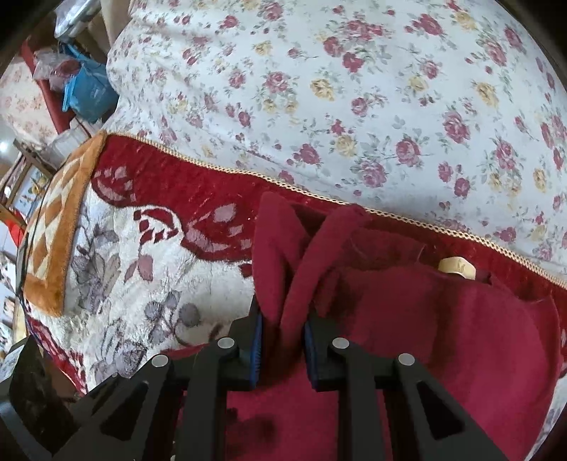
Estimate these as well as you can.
### What is the distance between the camera and the floral bedsheet near (354, 89), in centimeters?
16.3 centimeters

